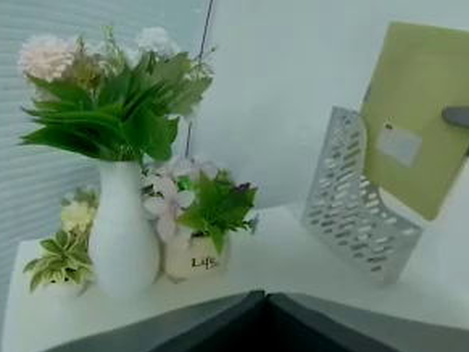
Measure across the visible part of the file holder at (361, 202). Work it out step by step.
Real size ≈ 32.7 cm
Opposite edges: (321, 151), (391, 282)
Size in pixels = √((391 − 321)² + (282 − 151)²) = 149 px
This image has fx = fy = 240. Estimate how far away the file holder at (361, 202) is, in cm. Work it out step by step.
Depth = focal length × real size / size in pixels = 240 × 32.7 / 149 = 52.7 cm
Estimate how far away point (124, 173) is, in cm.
26.3
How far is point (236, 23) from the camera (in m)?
0.812
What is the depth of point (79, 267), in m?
0.261
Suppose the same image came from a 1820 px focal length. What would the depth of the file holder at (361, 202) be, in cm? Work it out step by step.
Depth = focal length × real size / size in pixels = 1820 × 32.7 / 149 = 399.4 cm
